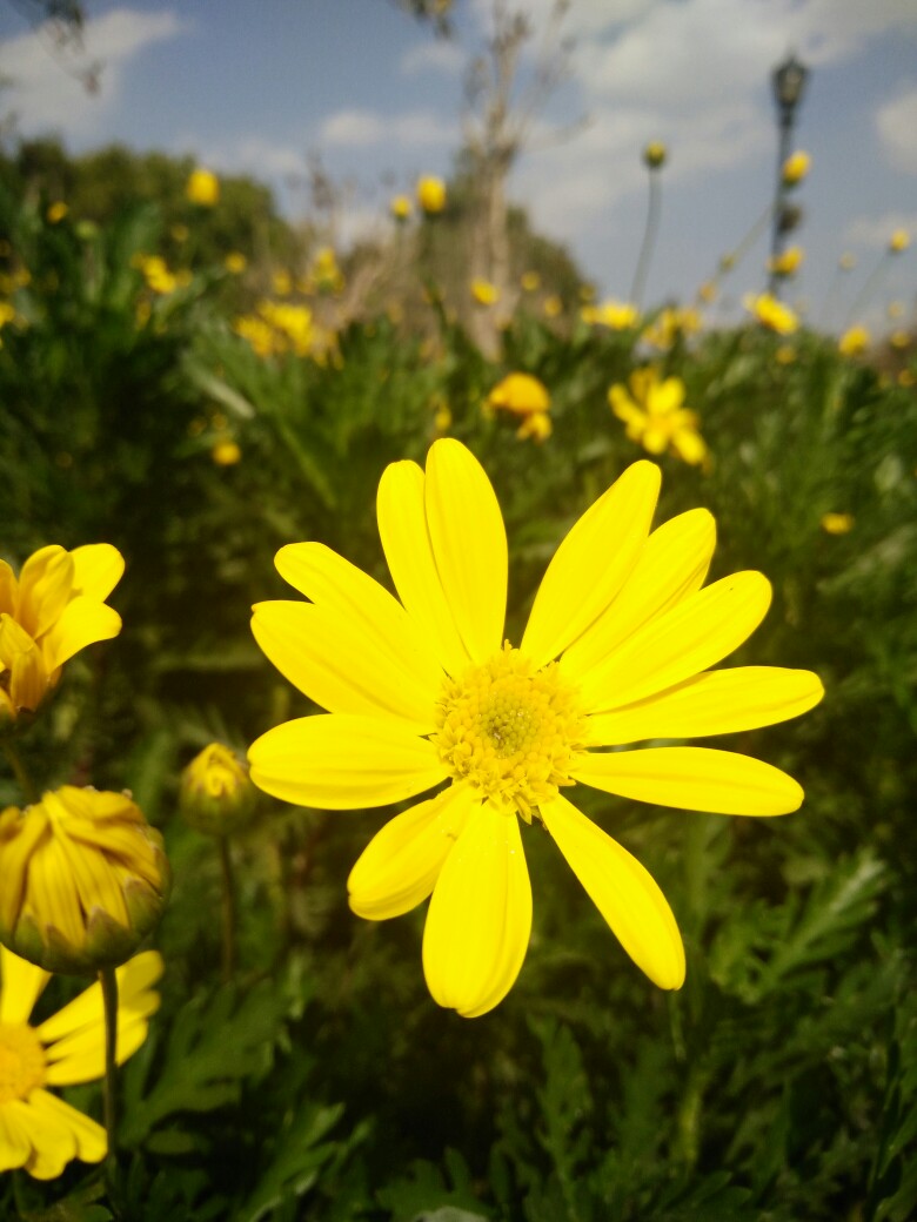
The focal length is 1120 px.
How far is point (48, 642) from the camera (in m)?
0.096
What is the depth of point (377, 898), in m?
0.088
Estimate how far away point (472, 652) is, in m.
0.117
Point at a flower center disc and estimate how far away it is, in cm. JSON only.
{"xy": [510, 730], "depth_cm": 11.0}
